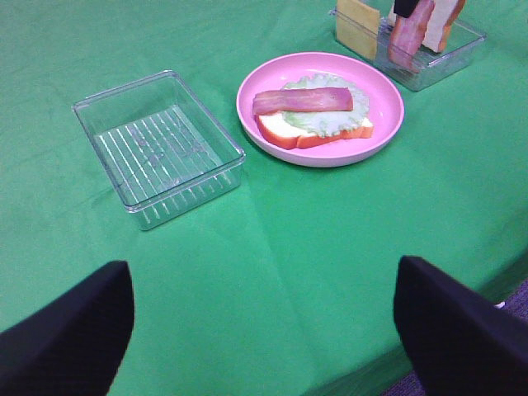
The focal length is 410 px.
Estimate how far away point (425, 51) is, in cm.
64.4
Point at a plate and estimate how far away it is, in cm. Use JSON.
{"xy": [285, 69], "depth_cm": 58.1}
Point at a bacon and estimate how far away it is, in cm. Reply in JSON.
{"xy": [331, 98], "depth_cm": 51.6}
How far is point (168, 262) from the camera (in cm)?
40.3
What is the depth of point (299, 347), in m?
0.351
